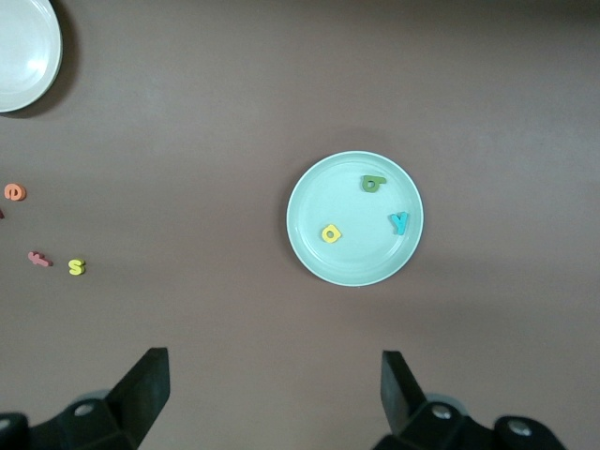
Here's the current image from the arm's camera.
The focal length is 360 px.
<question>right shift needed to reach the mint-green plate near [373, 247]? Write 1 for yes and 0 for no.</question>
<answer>1</answer>
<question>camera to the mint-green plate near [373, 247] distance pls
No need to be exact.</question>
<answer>0.55 m</answer>
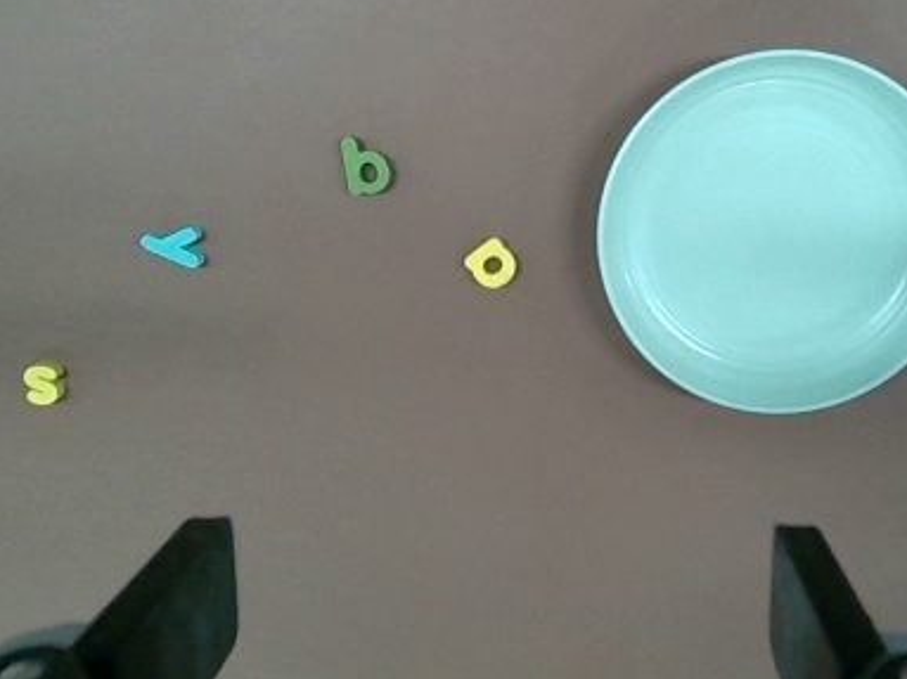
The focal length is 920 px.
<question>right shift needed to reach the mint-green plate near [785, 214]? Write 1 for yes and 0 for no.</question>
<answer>1</answer>
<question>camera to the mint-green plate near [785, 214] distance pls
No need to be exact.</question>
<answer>0.51 m</answer>
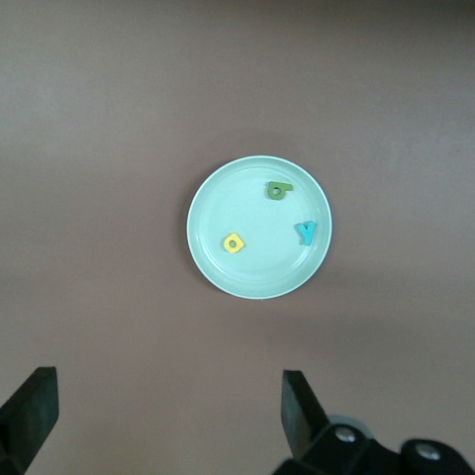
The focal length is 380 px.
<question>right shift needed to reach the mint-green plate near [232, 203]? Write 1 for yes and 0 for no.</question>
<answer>1</answer>
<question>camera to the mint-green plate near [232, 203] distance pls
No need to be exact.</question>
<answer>0.54 m</answer>
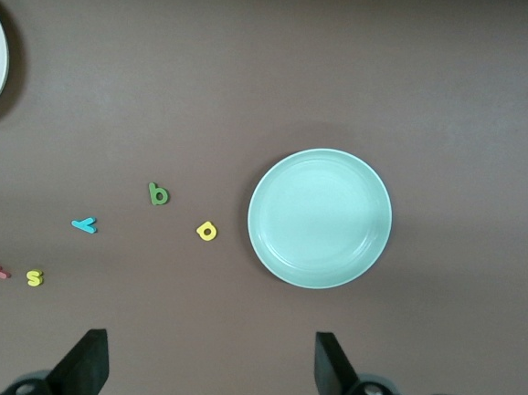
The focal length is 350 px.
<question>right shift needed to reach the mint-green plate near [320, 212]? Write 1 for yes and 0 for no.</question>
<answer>1</answer>
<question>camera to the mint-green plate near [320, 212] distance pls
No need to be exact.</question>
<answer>0.51 m</answer>
